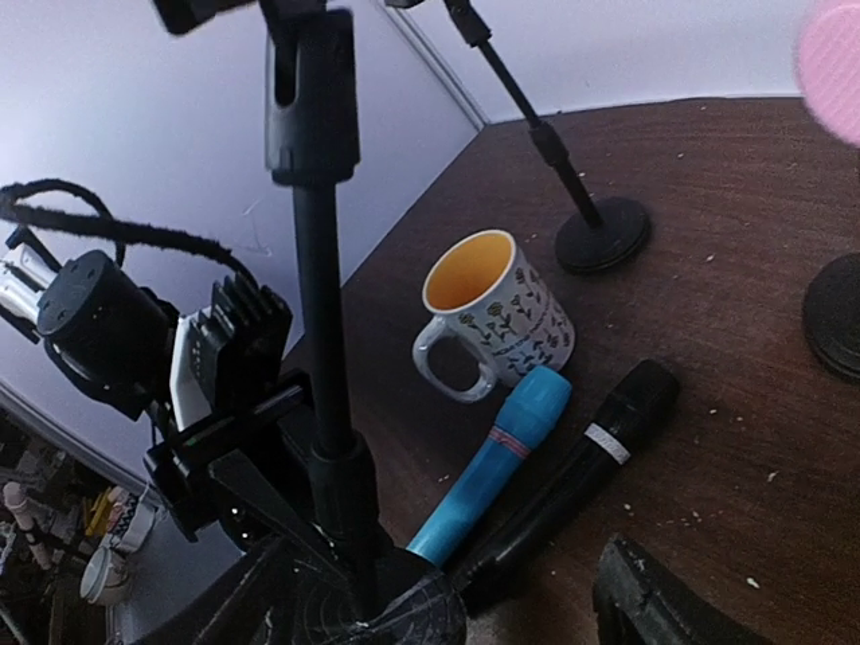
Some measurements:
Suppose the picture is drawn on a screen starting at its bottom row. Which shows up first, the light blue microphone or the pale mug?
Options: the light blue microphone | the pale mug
the light blue microphone
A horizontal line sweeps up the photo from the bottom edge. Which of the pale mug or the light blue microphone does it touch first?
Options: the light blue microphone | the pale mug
the light blue microphone
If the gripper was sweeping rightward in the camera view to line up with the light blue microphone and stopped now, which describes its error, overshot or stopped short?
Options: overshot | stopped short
stopped short
